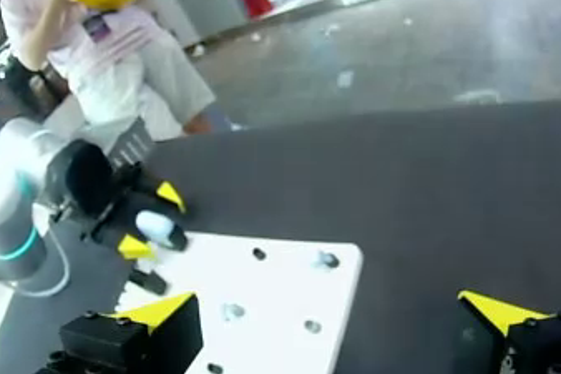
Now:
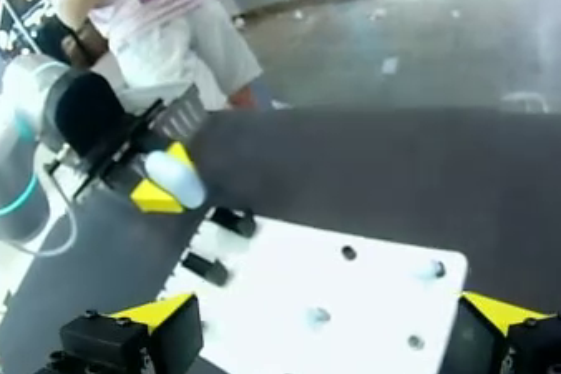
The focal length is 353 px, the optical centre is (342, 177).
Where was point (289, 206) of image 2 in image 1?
[217, 221]
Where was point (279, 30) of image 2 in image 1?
[238, 55]
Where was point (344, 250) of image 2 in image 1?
[257, 254]
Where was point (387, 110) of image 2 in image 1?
[304, 124]
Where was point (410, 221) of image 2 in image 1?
[316, 224]
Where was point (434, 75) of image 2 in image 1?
[388, 84]
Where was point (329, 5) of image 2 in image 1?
[285, 25]
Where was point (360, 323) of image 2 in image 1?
[271, 318]
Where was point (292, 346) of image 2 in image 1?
[217, 343]
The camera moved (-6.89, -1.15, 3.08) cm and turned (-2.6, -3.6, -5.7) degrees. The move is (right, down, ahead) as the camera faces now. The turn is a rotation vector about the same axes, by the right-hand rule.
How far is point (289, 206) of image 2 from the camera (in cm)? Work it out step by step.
In image 1: (217, 221)
Lens distortion: too large to triangulate
Depth ~ 37.5 cm
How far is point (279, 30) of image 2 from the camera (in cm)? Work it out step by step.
In image 1: (238, 55)
Lens distortion: too large to triangulate
Depth ~ 293.0 cm
